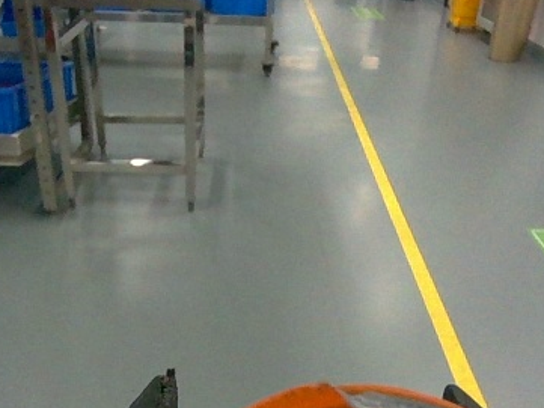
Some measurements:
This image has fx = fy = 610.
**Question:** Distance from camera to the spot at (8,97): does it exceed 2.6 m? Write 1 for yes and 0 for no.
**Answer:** 0

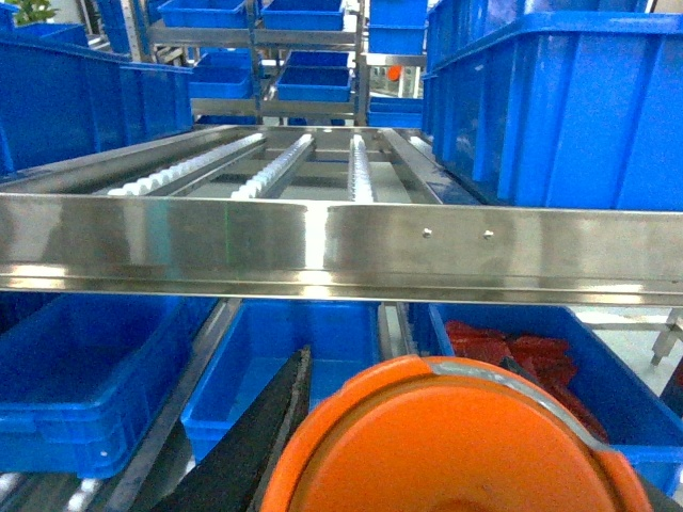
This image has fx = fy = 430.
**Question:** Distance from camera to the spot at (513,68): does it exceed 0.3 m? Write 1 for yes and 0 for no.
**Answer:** 1

